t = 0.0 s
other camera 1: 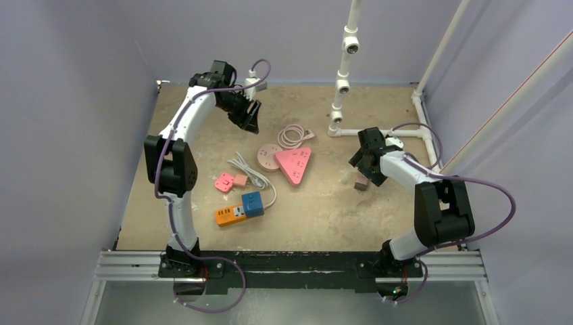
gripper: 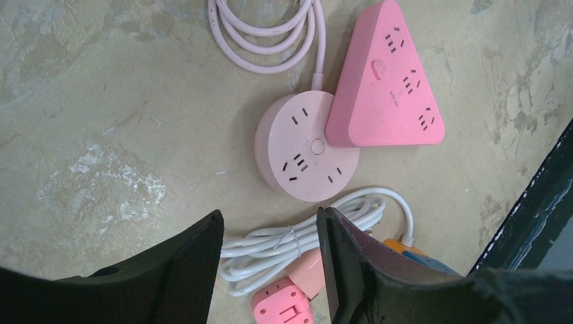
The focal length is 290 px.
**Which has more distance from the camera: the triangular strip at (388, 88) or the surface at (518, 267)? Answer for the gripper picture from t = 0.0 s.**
The surface at (518, 267)

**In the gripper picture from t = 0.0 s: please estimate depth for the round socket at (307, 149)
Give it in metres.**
0.256 m

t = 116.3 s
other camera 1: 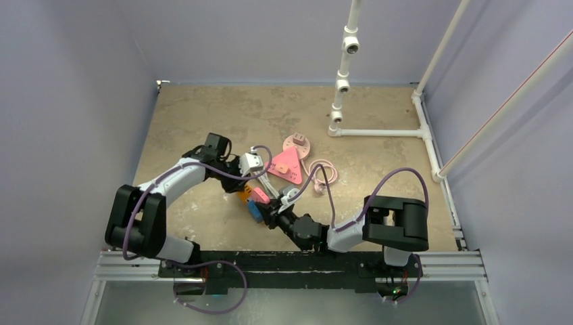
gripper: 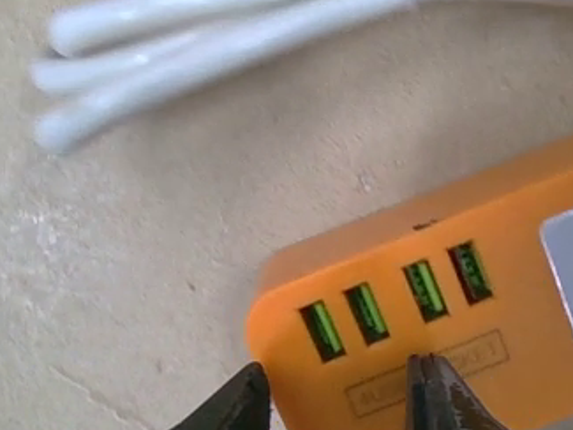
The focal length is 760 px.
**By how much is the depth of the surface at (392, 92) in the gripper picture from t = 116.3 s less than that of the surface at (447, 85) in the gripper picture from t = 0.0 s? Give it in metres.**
0.173 m

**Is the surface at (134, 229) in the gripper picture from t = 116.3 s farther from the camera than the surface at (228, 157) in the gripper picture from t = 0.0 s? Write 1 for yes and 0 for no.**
0

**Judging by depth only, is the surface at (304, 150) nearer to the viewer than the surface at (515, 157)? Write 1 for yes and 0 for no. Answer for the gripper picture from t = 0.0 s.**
1

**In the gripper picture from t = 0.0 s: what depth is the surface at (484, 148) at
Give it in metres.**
0.380 m

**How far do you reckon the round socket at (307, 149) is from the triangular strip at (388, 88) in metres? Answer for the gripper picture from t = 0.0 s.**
0.089 m

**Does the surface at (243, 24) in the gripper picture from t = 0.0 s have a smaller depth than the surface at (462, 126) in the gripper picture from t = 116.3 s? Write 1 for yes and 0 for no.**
0

